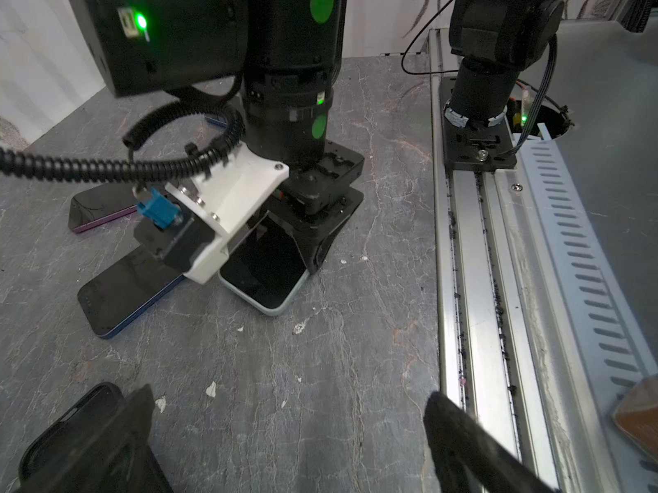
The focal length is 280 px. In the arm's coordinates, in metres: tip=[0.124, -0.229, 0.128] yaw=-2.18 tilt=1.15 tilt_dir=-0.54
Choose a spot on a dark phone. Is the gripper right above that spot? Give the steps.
Dark phone: pixel (132, 284)
Going straight down, the gripper lands at: (313, 442)
Gap right in the image ≈ -0.177 m
Gap up in the image ≈ 0.129 m
Image right, in the arm's axes = (cos(yaw), sin(yaw)) = (cos(-2.18), sin(-2.18)) = (-0.572, -0.820)
Image up, in the arm's axes = (-sin(yaw), cos(yaw)) = (0.820, -0.572)
Move = gap right × image right + gap up × image up = -0.177 × (-0.572, -0.820) + 0.129 × (0.820, -0.572) = (0.207, 0.071) m
New position = tip + move = (0.124, -0.229) + (0.207, 0.071) = (0.331, -0.158) m
Length of the move = √(0.207² + 0.071²) = 0.219 m
Lined up (within 0.02 m)? 0.219 ≥ 0.02, so no
